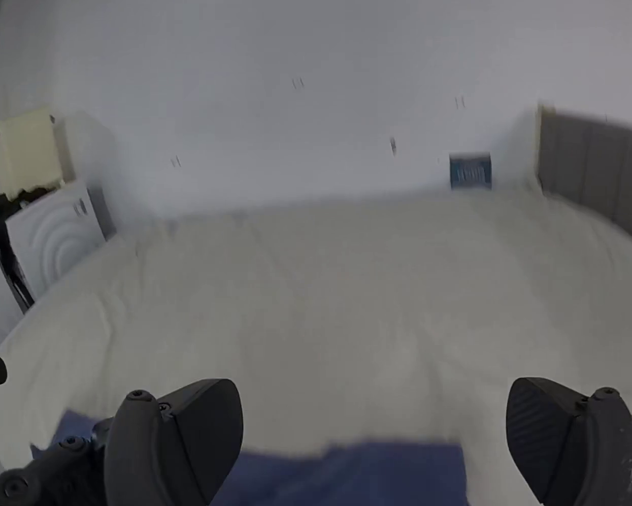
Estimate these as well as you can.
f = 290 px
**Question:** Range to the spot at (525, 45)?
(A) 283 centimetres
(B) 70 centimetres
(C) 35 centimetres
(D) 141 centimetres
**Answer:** (B)

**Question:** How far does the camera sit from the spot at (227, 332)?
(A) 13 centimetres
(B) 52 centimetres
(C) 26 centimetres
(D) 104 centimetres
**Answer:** (B)

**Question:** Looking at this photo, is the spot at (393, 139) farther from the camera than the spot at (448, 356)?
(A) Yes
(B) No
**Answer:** (A)

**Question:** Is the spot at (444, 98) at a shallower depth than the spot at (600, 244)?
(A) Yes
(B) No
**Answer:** (B)

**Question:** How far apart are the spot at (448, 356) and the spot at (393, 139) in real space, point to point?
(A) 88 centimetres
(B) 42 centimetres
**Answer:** (A)

